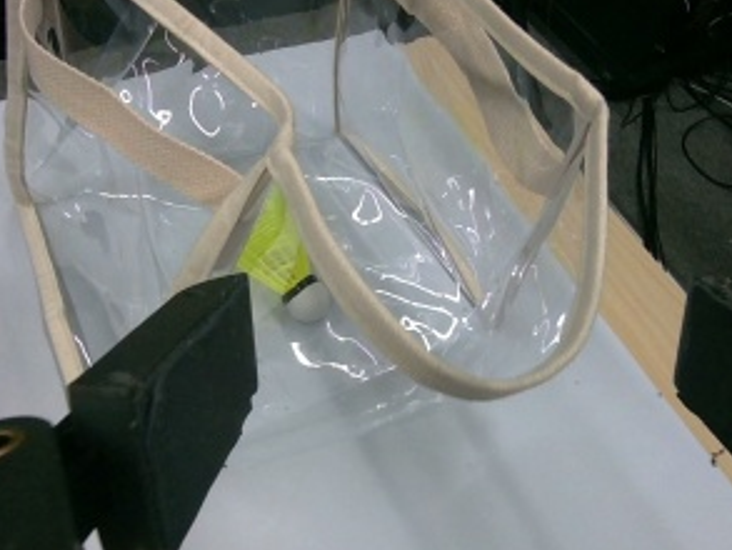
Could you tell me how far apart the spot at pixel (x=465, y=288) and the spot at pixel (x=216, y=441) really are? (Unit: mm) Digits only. 305
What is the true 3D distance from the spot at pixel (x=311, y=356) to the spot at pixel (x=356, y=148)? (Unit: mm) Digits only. 173
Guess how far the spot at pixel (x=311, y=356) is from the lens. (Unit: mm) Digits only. 339
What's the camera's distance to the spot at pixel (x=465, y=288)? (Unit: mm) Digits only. 373
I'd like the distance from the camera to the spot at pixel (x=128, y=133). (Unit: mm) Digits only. 225
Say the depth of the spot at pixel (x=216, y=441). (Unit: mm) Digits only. 83
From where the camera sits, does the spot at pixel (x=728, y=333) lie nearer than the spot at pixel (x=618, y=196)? yes
